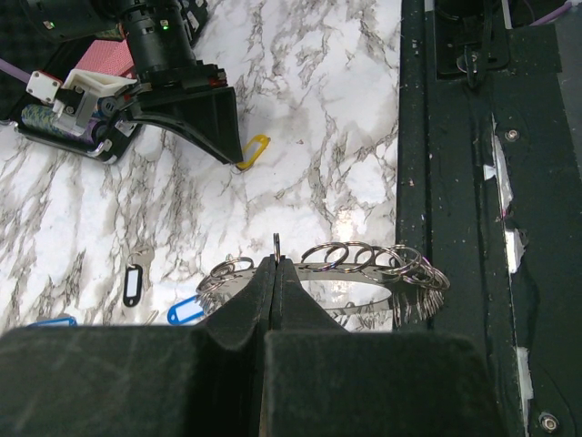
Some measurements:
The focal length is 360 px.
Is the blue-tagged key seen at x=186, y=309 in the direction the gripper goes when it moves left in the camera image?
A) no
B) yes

B) yes

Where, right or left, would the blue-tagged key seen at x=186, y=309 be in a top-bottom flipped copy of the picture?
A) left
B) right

A) left

